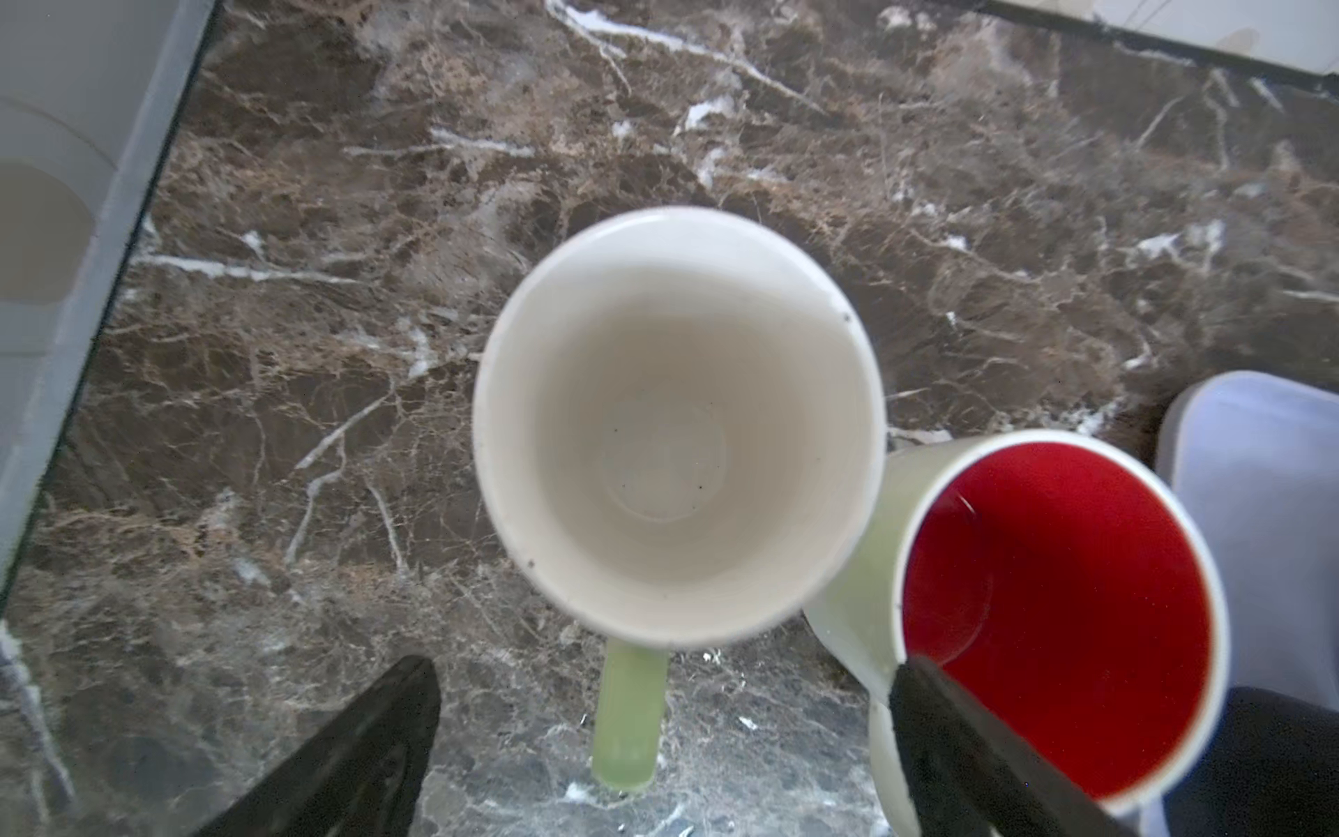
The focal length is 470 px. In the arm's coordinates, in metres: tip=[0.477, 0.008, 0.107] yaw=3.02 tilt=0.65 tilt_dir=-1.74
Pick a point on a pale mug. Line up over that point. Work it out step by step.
Pale mug: at (1029, 568)
Spot straight below the gripper: (659, 688)
Error right in the image ~ 0.133 m
Error up in the image ~ 0.014 m
Image right, in the arm's axes = (cos(yaw), sin(yaw)) = (cos(3.02), sin(3.02)) = (-0.993, 0.121)
Image up, in the arm's axes = (-sin(yaw), cos(yaw)) = (-0.121, -0.993)
Move = error right * image right + error up * image up = 0.133 * (-0.993, 0.121) + 0.014 * (-0.121, -0.993) = (-0.134, 0.002) m
Goal = tip + move = (0.477, 0.008) + (-0.134, 0.002) = (0.343, 0.010) m
Distance to move = sqrt((-0.134)**2 + 0.002**2) = 0.134 m
Lined up before the move (within 0.02 m)? 0.134 >= 0.02, so no
